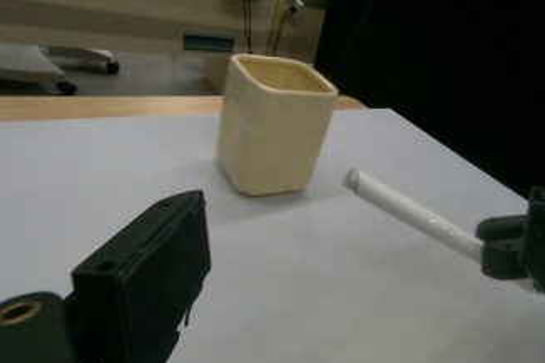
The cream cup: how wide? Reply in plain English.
Around 10 cm, I'd say.
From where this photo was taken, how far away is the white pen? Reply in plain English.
Depth: 19 cm.
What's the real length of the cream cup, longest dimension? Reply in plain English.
It's 13 cm long.
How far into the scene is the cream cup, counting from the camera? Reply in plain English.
Roughly 29 cm from the viewpoint.
